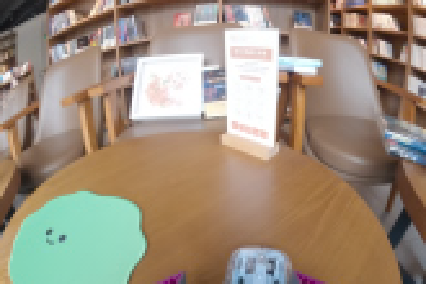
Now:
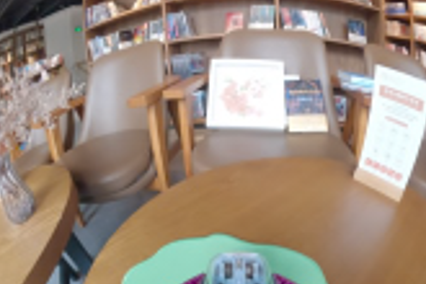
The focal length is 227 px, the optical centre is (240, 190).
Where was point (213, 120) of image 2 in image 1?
[137, 113]
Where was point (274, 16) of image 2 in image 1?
[218, 14]
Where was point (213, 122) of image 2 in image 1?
[137, 115]
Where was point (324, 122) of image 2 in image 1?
hidden
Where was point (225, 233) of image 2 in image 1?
[87, 190]
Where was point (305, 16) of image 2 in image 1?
[249, 12]
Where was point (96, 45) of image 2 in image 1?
[57, 52]
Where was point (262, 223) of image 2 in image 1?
[116, 181]
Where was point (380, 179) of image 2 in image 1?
[247, 140]
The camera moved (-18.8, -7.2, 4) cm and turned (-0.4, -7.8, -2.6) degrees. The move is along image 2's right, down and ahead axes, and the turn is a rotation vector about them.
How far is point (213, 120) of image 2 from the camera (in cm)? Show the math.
In image 1: (137, 113)
Lens distortion: too large to triangulate
Depth by eye ≈ 82.8 cm
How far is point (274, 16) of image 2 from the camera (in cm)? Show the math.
In image 1: (218, 14)
Lens distortion: too large to triangulate
Depth by eye ≈ 132.4 cm
